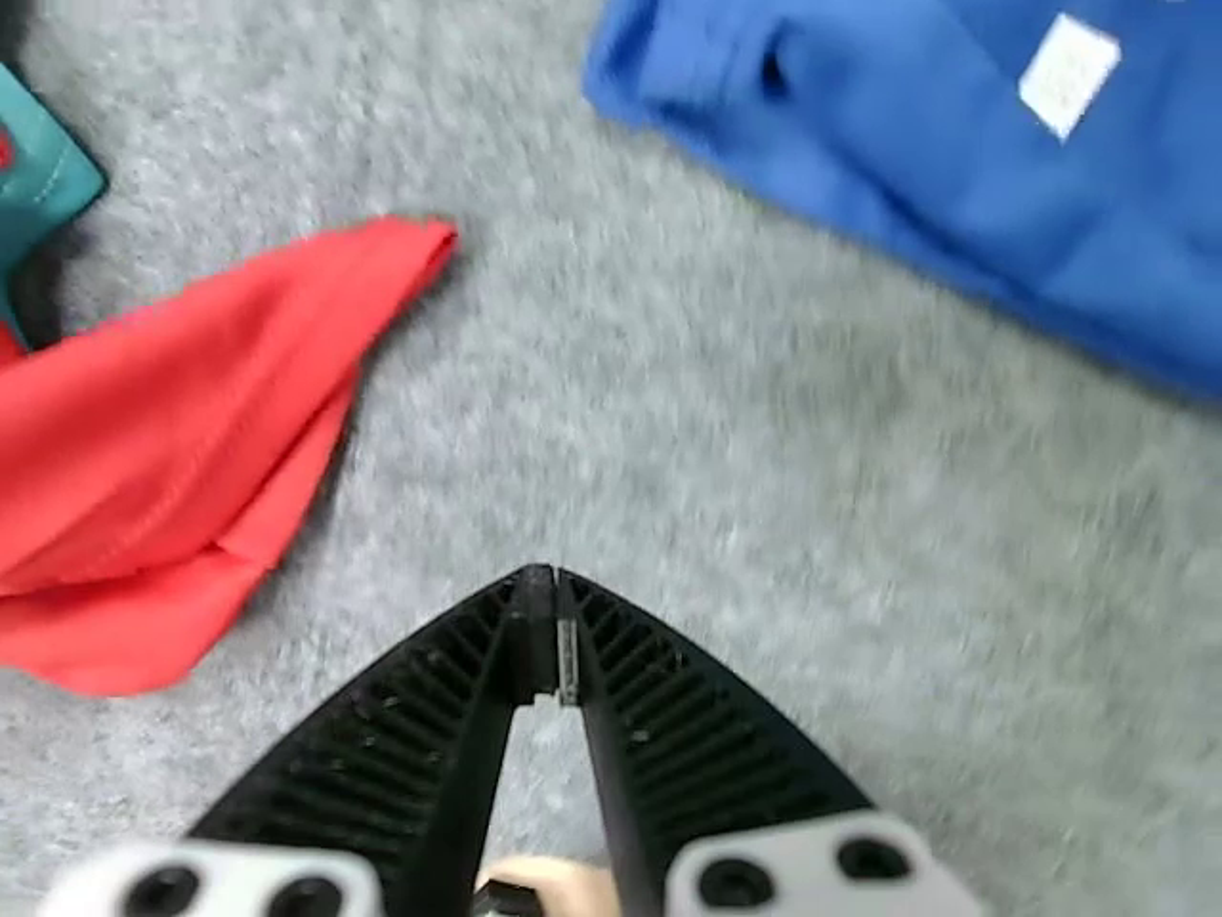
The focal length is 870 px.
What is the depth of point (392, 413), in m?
0.204
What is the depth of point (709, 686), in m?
0.101
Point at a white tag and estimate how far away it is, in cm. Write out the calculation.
Pixel: (1075, 58)
Opposite edges: (1035, 53), (1096, 95)
Size in pixels = √((1096 − 1035)² + (95 − 53)²) = 74 px
True size ≈ 1.6 cm
Distance from the camera = focal length × true size ÷ size in pixels = 870 × 1.6 ÷ 74 = 18.8 cm
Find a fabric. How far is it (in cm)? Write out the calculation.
Pixel: (180, 425)
Opposite edges: (53, 350), (312, 493)
Size in pixels = √((312 − 53)² + (493 − 350)²) = 296 px
True size ≈ 5.8 cm
Distance from the camera = focal length × true size ÷ size in pixels = 870 × 5.8 ÷ 296 = 17.0 cm
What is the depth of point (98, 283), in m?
0.202
